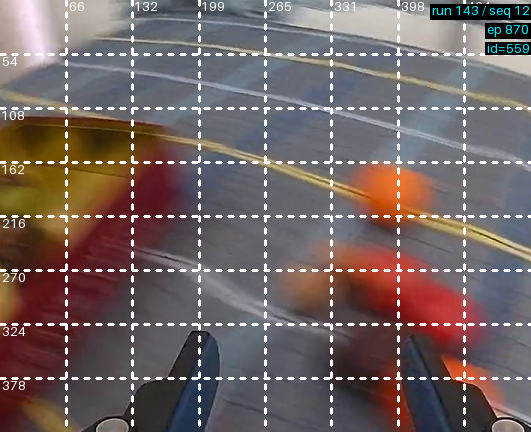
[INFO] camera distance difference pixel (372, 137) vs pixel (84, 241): 14 centimeters
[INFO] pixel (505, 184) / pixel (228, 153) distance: 21 centimeters
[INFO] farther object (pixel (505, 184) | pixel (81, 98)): pixel (81, 98)
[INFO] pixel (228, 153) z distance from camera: 35 centimeters
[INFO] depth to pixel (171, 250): 26 centimeters
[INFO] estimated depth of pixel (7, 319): 17 centimeters
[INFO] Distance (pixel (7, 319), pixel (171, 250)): 11 centimeters
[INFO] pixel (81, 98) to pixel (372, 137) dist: 33 centimeters
